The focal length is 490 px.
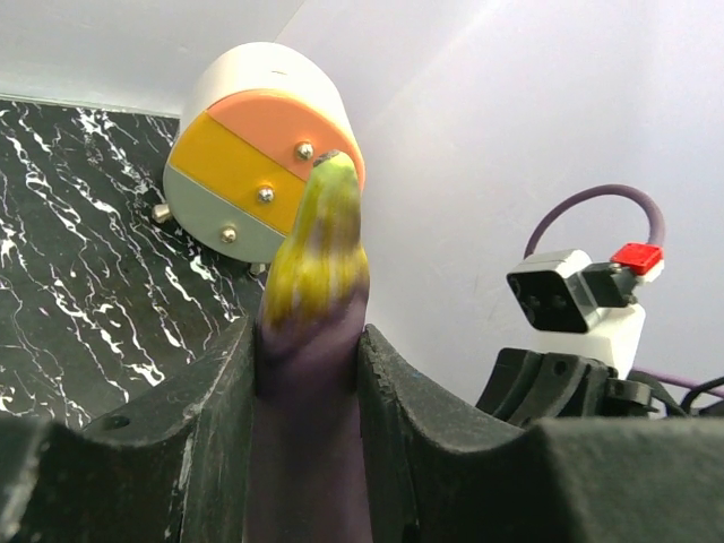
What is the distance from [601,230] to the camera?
68.9 cm

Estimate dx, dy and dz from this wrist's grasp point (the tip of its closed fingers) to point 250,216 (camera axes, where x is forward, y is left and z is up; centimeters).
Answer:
(45.8, 12.4, 8.9)

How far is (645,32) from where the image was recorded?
634mm

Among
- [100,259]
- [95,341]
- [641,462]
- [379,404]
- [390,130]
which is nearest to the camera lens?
[641,462]

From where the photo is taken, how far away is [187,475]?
68mm

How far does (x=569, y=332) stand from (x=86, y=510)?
0.886 feet

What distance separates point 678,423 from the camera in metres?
0.036

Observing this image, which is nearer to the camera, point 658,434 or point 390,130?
point 658,434

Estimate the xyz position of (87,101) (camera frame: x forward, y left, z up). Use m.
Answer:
(0.655, 0.388, 0.242)

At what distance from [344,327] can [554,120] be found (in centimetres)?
65.7

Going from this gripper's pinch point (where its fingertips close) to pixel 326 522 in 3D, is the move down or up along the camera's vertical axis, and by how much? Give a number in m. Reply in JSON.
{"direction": "down", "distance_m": 0.052}

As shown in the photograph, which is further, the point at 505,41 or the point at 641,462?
the point at 505,41

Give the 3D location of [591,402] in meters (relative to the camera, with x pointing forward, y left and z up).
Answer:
(0.235, -0.105, -0.060)

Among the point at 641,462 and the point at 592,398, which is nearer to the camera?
the point at 641,462

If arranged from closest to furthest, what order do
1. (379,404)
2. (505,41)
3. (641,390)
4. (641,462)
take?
(641,462) → (379,404) → (641,390) → (505,41)

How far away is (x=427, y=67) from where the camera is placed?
744 millimetres

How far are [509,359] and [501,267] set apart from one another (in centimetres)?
49.7

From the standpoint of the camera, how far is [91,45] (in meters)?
0.600

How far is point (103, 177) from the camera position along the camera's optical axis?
1.940 feet

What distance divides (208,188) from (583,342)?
1.470 feet

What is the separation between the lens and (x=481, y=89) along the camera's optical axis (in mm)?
720

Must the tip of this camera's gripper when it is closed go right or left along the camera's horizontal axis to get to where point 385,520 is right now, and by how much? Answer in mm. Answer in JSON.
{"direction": "right", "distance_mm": 21}

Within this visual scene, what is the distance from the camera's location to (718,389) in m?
0.281

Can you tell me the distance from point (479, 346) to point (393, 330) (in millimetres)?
141

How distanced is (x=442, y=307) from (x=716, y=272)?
34.8cm

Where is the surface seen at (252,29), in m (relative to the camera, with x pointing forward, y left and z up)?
(0.784, 0.179, 0.395)

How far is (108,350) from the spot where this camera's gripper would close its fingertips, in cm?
38.1
